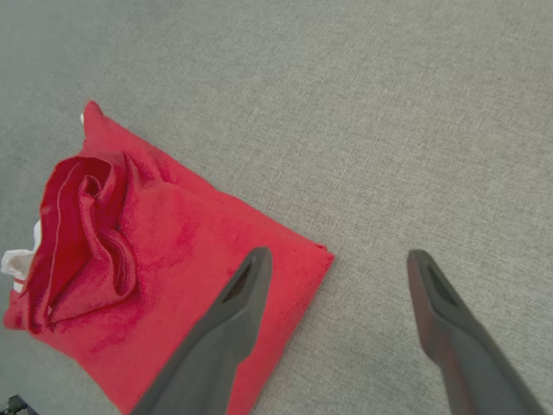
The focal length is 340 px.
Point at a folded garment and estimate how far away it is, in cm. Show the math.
Pixel: (160, 277)
Opposite edges: (99, 386), (209, 183)
Size in pixels = √((209 − 99)² + (386 − 183)²) = 231 px
True size ≈ 14.7 cm
Depth = focal length × true size ÷ size in pixels = 340 × 14.7 ÷ 231 = 21.6 cm
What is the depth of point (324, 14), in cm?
28.4
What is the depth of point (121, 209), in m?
0.230
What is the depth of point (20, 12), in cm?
39.8
